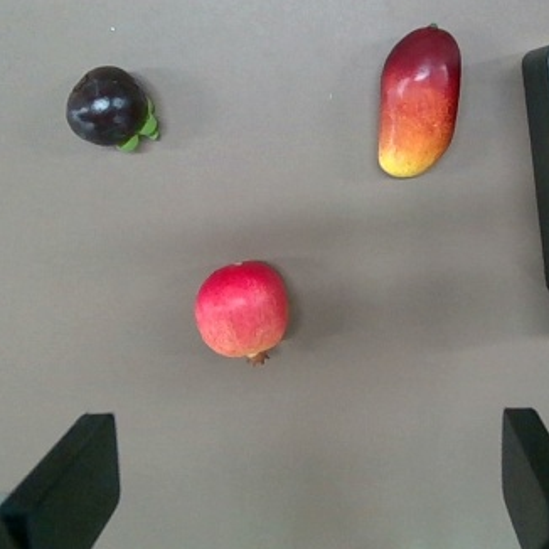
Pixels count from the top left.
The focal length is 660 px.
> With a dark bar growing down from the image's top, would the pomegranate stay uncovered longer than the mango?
Yes
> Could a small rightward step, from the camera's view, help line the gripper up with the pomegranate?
No
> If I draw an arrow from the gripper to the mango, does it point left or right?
Right
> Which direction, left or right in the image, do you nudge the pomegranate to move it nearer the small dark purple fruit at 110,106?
Left
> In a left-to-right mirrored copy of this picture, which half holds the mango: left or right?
Left
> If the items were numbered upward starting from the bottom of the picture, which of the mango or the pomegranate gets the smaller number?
The pomegranate
